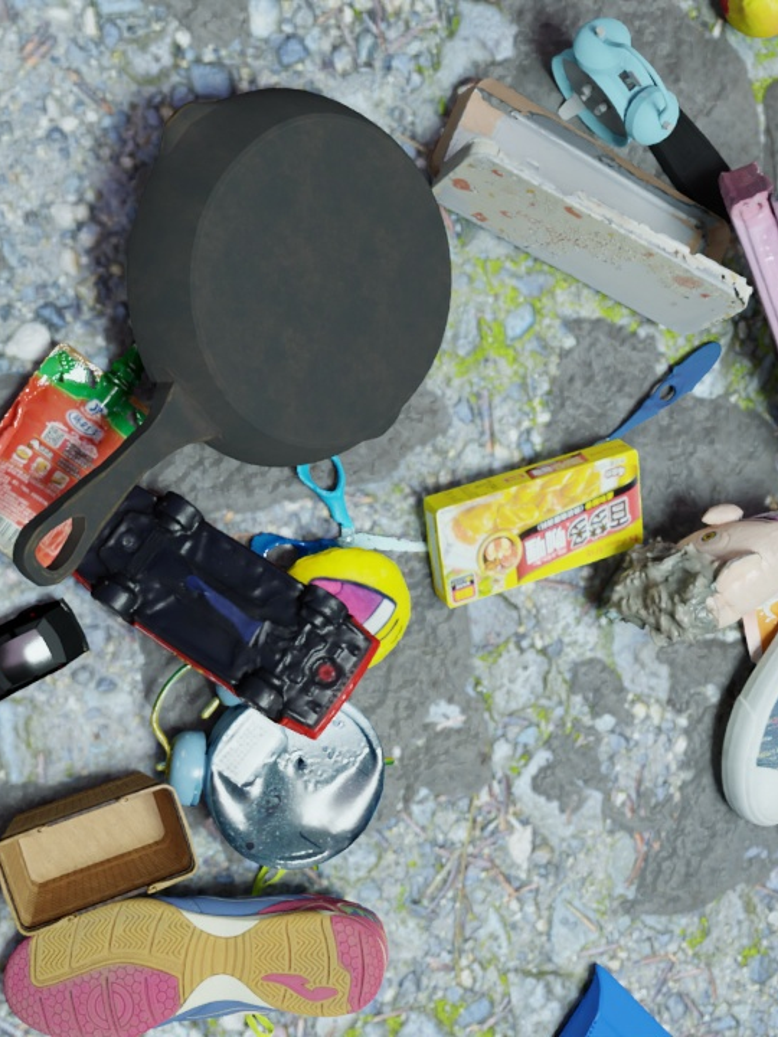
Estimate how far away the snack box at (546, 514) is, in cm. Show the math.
Edges: (427, 552), (639, 487)
True size across the view ≈ 15.1 cm
Size in the image = √((639 − 427)² + (552 − 487)²) = 222 px
Focal length ≈ 1320 px
Depth = focal length × true size ÷ size in the image = 1320 × 15.1 ÷ 222 = 89.8 cm
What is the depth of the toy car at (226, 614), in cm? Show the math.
Edges: (105, 528), (352, 690)
True size across the view ≈ 18.1 cm
Size in the image = √((352 − 105)² + (690 − 528)²) = 295 px
Depth = focal length × true size ÷ size in the image = 1320 × 18.1 ÷ 295 = 81.0 cm
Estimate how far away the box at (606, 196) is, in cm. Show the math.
Edges: (440, 132), (747, 306)
True size across the view ≈ 23.3 cm
Size in the image = √((747 − 440)² + (306 − 132)²) = 353 px
Depth = focal length × true size ÷ size in the image = 1320 × 23.3 ÷ 353 = 87.1 cm
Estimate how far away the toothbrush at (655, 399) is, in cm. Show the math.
Edges: (619, 439), (717, 341)
True size across the view ≈ 9.8 cm
Size in the image = √((717 − 619)² + (439 − 341)²) = 139 px
Depth = focal length × true size ÷ size in the image = 1320 × 9.8 ÷ 139 = 93.1 cm
